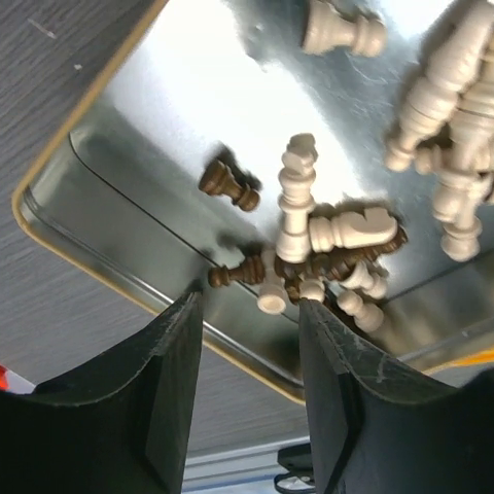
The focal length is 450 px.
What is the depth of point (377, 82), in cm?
16.9
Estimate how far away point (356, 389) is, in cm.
7.0
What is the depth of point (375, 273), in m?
0.233
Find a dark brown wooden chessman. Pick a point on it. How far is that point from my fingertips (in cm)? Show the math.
Where the fingertips would meet: at (246, 303), depth ≈ 14.9 cm
Dark brown wooden chessman: at (218, 184), depth ≈ 19.2 cm
Forward = object depth - fingertip depth = 19.2 - 14.9 = 4.3 cm
Right of the fingertips ≈ -1.3 cm
Down from the fingertips ≈ -4.6 cm
Total distance = √(forward² + right² + down²) = √(4.3² + (-1.3)² + (-4.6)²) = 6.4 cm
